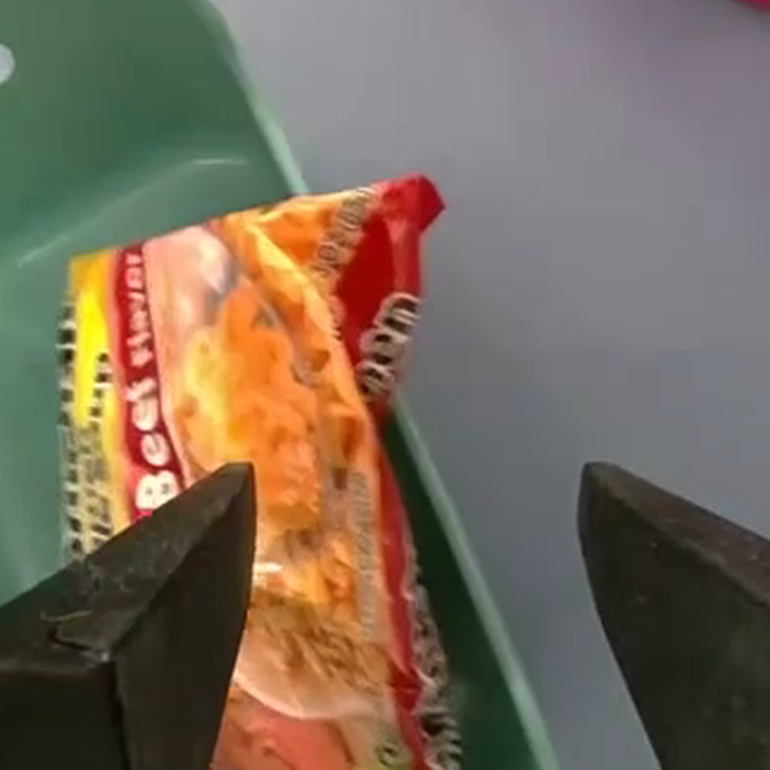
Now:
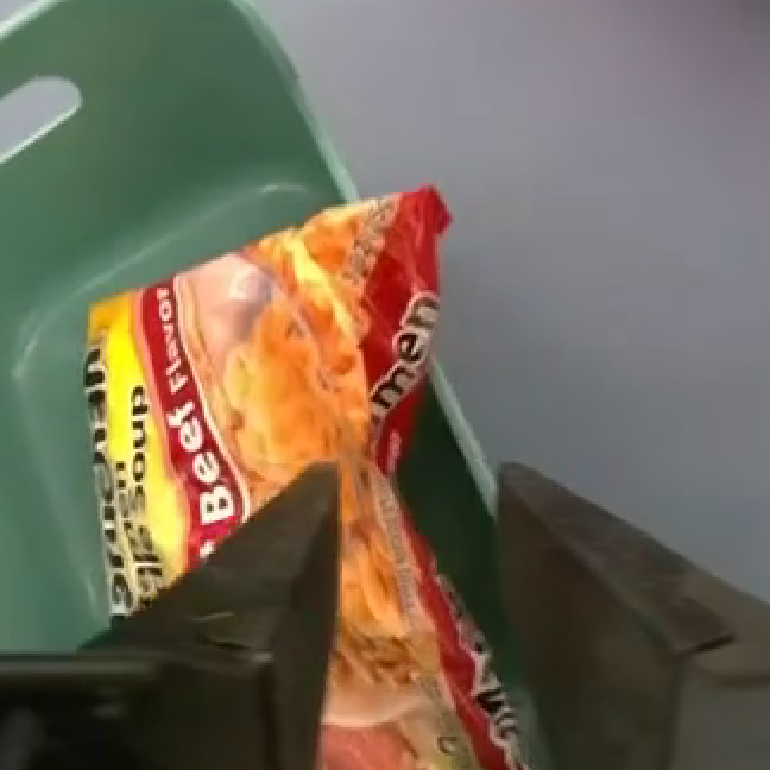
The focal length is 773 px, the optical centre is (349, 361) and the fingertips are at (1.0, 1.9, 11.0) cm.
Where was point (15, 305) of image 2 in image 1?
out of view
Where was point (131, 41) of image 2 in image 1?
[64, 1]
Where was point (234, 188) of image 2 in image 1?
[177, 158]
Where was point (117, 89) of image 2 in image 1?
[52, 51]
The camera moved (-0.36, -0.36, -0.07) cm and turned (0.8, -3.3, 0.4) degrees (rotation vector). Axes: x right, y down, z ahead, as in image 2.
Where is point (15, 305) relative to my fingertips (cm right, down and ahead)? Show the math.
Same point in image 1: out of view, so can't triangulate
Depth ≈ 22.6 cm
Right of the camera = (x - centre x) × depth / focal length = (15 - 349) × 22.6 / 773 = -9.8 cm
Down from the camera = (y - centre y) × depth / focal length = (305 - 361) × 22.6 / 773 = -1.6 cm
From the fingertips = (right, down, depth) - fingertips = (-9.8, -1.6, 22.6) - (1.0, 1.9, 11.0) = (-10.8, -3.5, 11.6) cm
Between the fingers? no
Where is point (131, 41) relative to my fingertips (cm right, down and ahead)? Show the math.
Same point in image 1: (64, 1)
Lens distortion: small
With the camera's turn undone = (64, 1) rotated by (-0.8, 3.3, -0.4) degrees = (113, 23)
Disparity in x = 113 - 131 = -18 px
Pixels from centre = 113 - 349 = -236 px
Depth = (focal length × move right - pixels from centre × move ahead) / disparity = (773 × (-0.36) - (-236) × (-0.07)) / (-18) = (-278.28 - 16.52) / (-18) = -294.8 / (-18) = 16.4 cm
Right of the camera = (x - centre x) × depth / focal length = (131 - 349) × 16.4 / 773 = -4.6 cm
Down from the camera = (y - centre y) × depth / focal length = (41 - 361) × 16.4 / 773 = -6.8 cm
From the fingertips = (right, down, depth) - fingertips = (-4.6, -6.8, 16.4) - (1.0, 1.9, 11.0) = (-5.6, -8.7, 5.4) cm
Between the fingers? no
